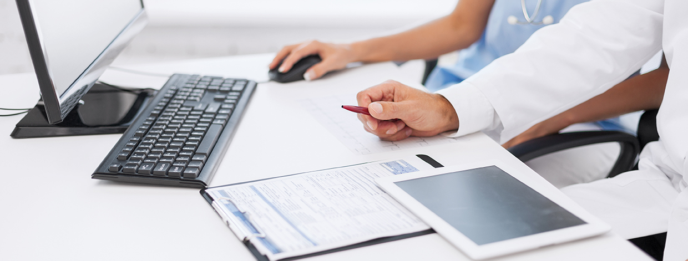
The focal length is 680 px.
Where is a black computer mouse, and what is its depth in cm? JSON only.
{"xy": [294, 69], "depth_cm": 140.7}
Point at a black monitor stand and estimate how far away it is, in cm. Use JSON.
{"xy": [88, 113], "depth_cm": 115.5}
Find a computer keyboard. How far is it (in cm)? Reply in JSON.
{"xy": [179, 133], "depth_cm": 104.5}
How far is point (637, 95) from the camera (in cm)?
132.3
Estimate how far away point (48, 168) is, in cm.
98.5
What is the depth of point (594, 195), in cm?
109.2
